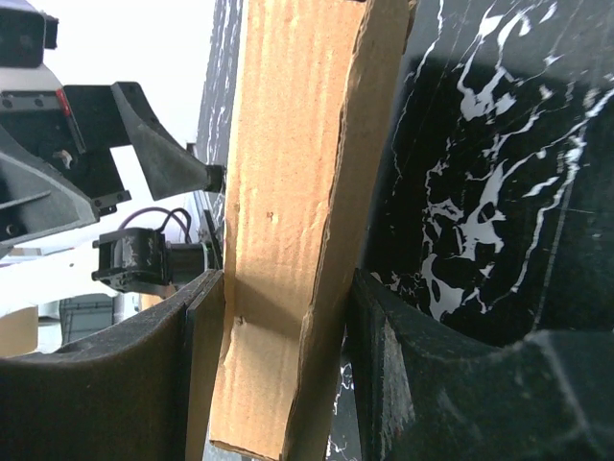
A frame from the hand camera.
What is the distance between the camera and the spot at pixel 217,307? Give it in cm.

12.8 centimeters.

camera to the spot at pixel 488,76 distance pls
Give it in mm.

148 millimeters.

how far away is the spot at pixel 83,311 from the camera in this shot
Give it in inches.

104.5 inches.

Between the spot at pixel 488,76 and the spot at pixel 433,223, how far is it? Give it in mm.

64 millimeters.

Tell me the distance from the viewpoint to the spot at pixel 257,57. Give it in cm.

11.1 centimeters.

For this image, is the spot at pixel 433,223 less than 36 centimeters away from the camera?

Yes.

